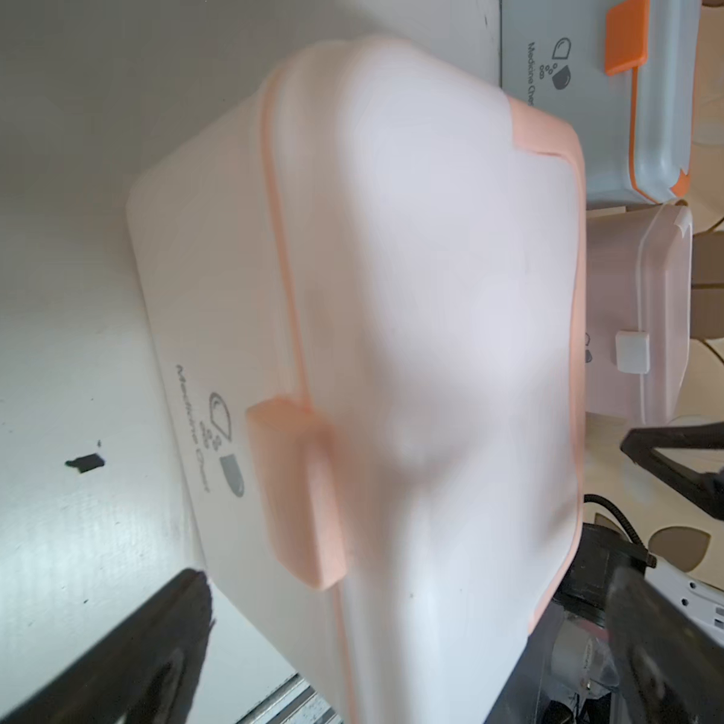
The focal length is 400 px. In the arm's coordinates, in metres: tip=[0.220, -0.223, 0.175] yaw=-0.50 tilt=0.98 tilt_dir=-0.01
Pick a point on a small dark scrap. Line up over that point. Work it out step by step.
Small dark scrap: pixel (83, 463)
Spot straight below the gripper: (359, 564)
Error right in the picture: about -0.023 m
Error up in the picture: about 0.004 m
Picture right, in the arm's axes = (cos(yaw), sin(yaw)) = (cos(-0.50), sin(-0.50)) = (0.878, -0.479)
Picture up, in the arm's axes = (-sin(yaw), cos(yaw)) = (0.479, 0.878)
Move = error right * picture right + error up * picture up = -0.023 * (0.878, -0.479) + 0.004 * (0.479, 0.878) = (-0.018, 0.015) m
Goal = tip + move = (0.220, -0.223) + (-0.018, 0.015) = (0.202, -0.208) m
Length of the move = sqrt((-0.018)^2 + 0.015^2) = 0.023 m
Lined up before moving (within 0.02 m)? 0.023 >= 0.02, so no
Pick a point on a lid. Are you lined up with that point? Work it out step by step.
Lid: pixel (638, 242)
Spot straight below the gripper: (359, 564)
Error right in the picture: about 0.402 m
Error up in the picture: about 0.139 m
Picture right, in the arm's axes = (cos(yaw), sin(yaw)) = (cos(-0.50), sin(-0.50)) = (0.878, -0.479)
Picture up, in the arm's axes = (-sin(yaw), cos(yaw)) = (0.479, 0.878)
Move = error right * picture right + error up * picture up = 0.402 * (0.878, -0.479) + 0.139 * (0.479, 0.878) = (0.420, -0.071) m
Goal = tip + move = (0.220, -0.223) + (0.420, -0.071) = (0.640, -0.294) m
Length of the move = sqrt(0.420^2 + (-0.071)^2) = 0.426 m
Lined up (within 0.02 m)? 0.426 >= 0.02, so no
